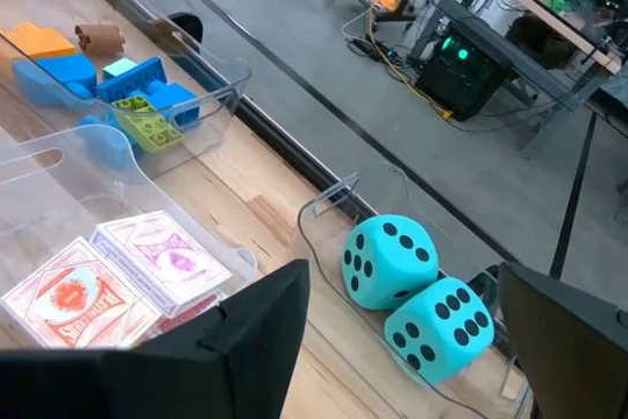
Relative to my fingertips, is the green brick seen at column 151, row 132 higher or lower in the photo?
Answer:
Higher
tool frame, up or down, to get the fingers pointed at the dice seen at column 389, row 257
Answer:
Down
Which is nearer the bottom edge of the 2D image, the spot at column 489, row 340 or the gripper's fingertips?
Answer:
The spot at column 489, row 340
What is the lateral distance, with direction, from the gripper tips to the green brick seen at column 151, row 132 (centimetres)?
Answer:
Left 23.1 centimeters
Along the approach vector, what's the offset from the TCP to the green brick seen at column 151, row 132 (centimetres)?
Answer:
~28.7 centimeters
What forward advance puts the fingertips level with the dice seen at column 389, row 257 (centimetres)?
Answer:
~24.2 centimeters
